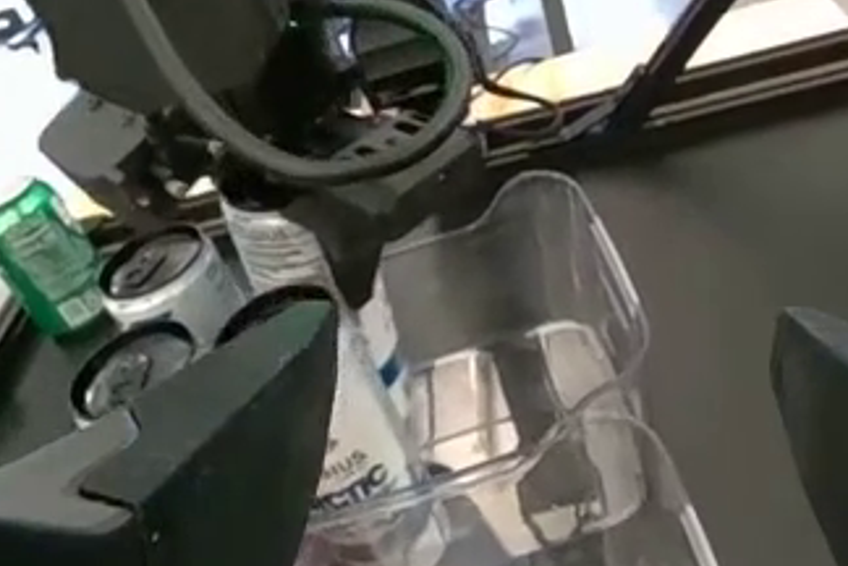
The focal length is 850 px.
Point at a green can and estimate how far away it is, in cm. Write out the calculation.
Position in the image: (24, 231)
Edges: (5, 280), (79, 229)
Apparent span = sqrt((79 - 5)^2 + (280 - 229)^2) = 90 px
Actual span: about 6.3 cm
Depth = focal length * actual span / apparent span = 850 * 6.3 / 90 = 59.5 cm
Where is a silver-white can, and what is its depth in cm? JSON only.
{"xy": [166, 279], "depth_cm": 40.4}
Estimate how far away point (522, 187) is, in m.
0.501
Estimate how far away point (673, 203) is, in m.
0.607
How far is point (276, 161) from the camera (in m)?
0.263
